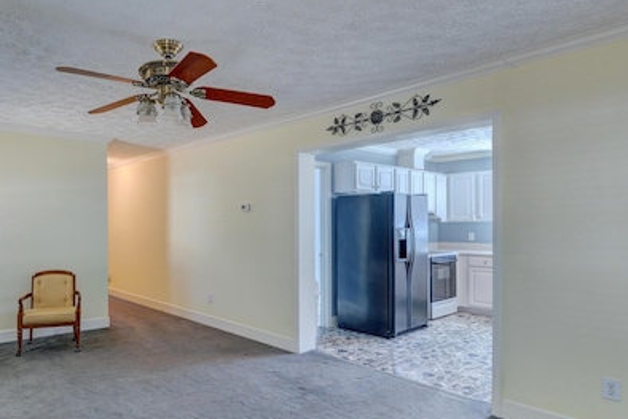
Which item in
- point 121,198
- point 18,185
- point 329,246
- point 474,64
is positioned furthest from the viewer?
point 121,198

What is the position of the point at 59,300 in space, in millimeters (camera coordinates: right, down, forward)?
(-2946, 1051, 4638)

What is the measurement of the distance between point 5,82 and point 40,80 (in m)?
0.30

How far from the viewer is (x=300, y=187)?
4691mm

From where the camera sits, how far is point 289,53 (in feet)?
9.94

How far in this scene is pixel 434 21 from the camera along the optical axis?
2.72 meters

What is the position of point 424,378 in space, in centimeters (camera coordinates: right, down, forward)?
(94, 151, 403)

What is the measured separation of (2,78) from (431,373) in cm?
440

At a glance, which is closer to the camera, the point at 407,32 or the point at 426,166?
the point at 407,32

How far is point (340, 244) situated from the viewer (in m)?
5.83

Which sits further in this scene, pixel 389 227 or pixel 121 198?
pixel 121 198

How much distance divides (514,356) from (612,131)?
5.13 ft

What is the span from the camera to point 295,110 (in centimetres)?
450

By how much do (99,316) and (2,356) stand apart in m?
1.37

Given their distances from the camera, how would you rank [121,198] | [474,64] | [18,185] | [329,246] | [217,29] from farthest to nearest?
[121,198] > [329,246] > [18,185] > [474,64] > [217,29]

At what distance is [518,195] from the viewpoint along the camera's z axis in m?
3.34

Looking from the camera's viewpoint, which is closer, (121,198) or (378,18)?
(378,18)

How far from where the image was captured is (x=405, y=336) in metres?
5.45

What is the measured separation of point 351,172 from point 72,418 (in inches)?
159

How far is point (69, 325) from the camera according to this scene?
4.68 metres

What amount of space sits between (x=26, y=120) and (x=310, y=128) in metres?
3.02

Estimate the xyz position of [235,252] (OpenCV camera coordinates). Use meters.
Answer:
(-1.00, 0.54, 5.33)

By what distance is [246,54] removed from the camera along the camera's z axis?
2990 mm
